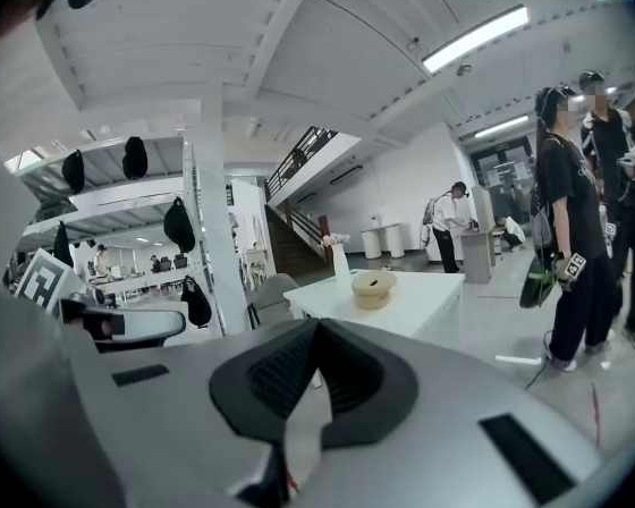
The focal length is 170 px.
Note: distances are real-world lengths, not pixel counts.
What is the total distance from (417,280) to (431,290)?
5.04 inches

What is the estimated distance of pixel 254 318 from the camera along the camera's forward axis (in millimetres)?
1376

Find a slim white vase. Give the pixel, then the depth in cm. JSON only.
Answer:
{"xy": [341, 263], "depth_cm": 104.1}

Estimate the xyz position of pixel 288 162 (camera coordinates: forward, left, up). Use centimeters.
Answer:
(529.3, 99.4, 309.2)

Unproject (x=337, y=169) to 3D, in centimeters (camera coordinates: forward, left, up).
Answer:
(430.2, -54.2, 229.4)

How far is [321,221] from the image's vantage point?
13.213 ft

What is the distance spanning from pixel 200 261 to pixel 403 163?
12.882 feet

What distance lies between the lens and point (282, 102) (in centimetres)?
154.3

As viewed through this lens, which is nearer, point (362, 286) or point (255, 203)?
point (362, 286)

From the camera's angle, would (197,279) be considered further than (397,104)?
No

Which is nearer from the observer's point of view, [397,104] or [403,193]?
[397,104]

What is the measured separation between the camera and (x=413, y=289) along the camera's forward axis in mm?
649

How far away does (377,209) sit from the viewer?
13.075 feet

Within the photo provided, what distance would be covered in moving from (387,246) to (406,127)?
262.1cm

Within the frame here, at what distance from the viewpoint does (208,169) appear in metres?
1.169

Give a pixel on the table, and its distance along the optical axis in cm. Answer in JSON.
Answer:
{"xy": [433, 297], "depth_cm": 54.3}

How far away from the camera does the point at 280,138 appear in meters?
6.956

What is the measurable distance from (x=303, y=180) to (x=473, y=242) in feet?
13.249

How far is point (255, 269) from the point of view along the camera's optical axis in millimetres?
3295

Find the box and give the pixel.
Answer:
(373, 287)
